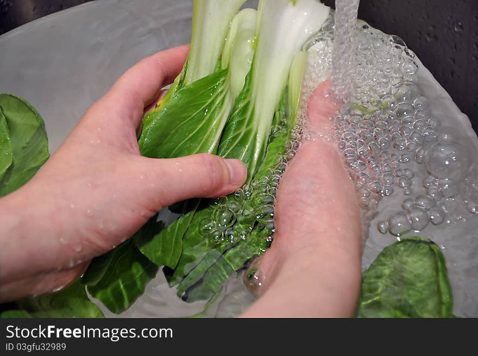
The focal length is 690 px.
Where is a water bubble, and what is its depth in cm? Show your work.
Position in the image: (446, 160)
Edges: (425, 157), (469, 162)
Size in the image = √((469 - 425)² + (162 - 157)²) = 44 px
Physical size ≈ 2.9 cm
Depth = focal length × physical size / size in the image = 690 × 2.9 / 44 = 45.5 cm
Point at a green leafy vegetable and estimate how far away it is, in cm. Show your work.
Position in the image: (407, 282)
Edges: (360, 298), (446, 269)
Size in the image = √((446 - 360)² + (298 - 269)²) = 91 px
Physical size ≈ 5.1 cm
Depth = focal length × physical size / size in the image = 690 × 5.1 / 91 = 38.7 cm
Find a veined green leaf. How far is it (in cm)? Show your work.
Position in the image: (212, 251)
Edges: (181, 297), (294, 119)
Size in the image = √((294 - 181)² + (297 - 119)²) = 211 px
Physical size ≈ 12.5 cm
Depth = focal length × physical size / size in the image = 690 × 12.5 / 211 = 40.9 cm
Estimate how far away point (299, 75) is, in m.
0.459
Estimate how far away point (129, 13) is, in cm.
57.4
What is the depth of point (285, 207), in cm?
40.7
